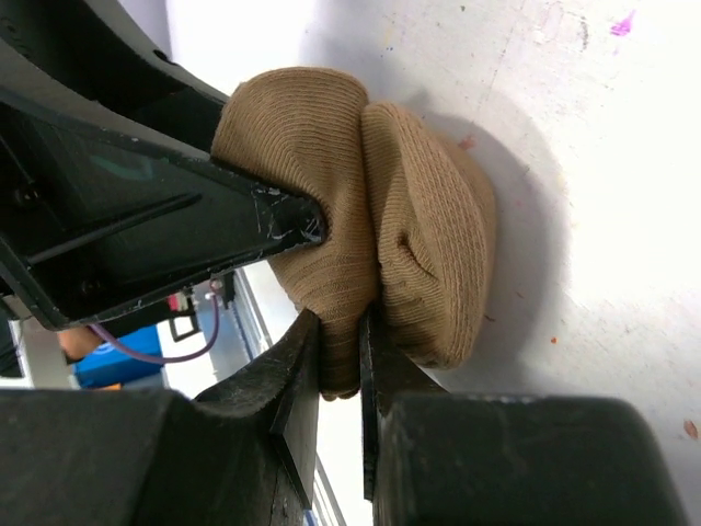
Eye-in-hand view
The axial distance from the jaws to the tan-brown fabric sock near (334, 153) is 0.6 in.
